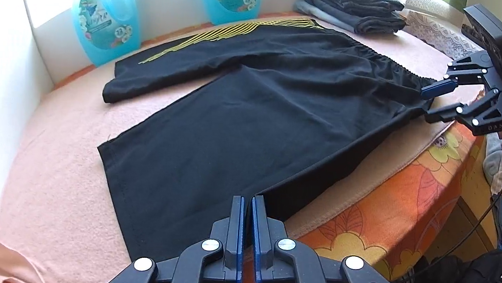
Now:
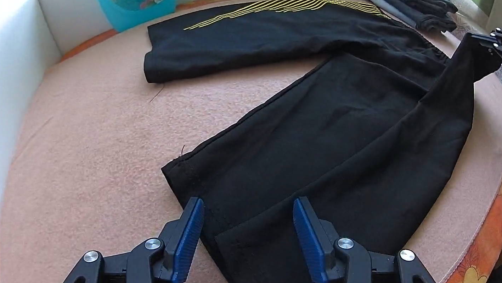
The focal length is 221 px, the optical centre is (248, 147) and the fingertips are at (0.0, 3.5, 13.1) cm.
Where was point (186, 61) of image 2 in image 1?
[128, 86]
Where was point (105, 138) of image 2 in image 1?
[75, 138]
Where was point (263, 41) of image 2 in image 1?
[181, 65]
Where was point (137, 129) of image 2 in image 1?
[93, 131]
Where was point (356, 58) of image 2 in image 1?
[247, 68]
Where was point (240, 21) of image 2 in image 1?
[178, 52]
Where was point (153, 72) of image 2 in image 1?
[107, 95]
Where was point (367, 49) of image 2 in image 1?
[265, 58]
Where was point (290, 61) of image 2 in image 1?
[201, 78]
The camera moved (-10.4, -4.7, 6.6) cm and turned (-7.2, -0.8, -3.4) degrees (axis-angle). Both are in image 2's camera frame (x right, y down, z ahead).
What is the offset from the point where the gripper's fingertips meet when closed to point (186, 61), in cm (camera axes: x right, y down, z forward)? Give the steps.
Match in image 1: (128, 86)
Lens distortion: too large to triangulate
Depth ~ 19.9 cm
Right of the camera ~ -6.1 cm
Down from the camera ~ -8.3 cm
From the fingertips = (right, down, depth) - fingertips = (-6.1, -8.3, 19.9) - (0.0, 3.5, 13.1) = (-6.1, -11.8, 6.8) cm
If I closed now, would that point be between the fingertips? no
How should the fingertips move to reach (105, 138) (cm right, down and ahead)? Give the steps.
Match in image 1: (75, 138)
Lens distortion: too large to triangulate
Depth ~ 16.2 cm
Right of the camera ~ -12.5 cm
Down from the camera ~ -0.7 cm
From the fingertips = (right, down, depth) - fingertips = (-12.5, -0.7, 16.2) - (0.0, 3.5, 13.1) = (-12.5, -4.2, 3.1) cm
If I closed now, would that point be between the fingertips? no
